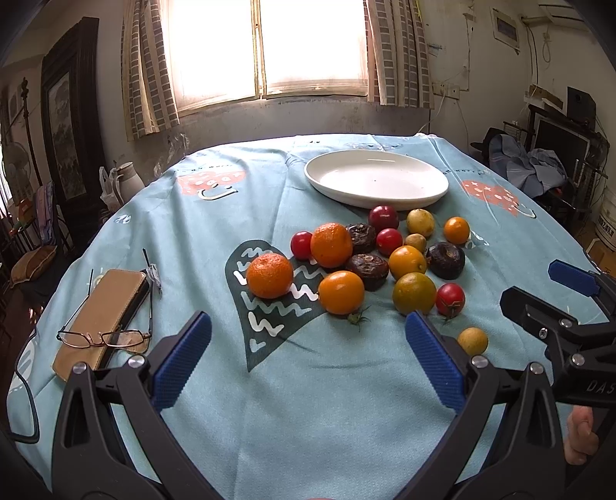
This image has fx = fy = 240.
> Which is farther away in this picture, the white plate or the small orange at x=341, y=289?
The white plate
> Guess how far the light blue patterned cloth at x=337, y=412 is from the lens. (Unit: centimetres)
~12.9 centimetres
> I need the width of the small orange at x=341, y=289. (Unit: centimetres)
~3.8 centimetres
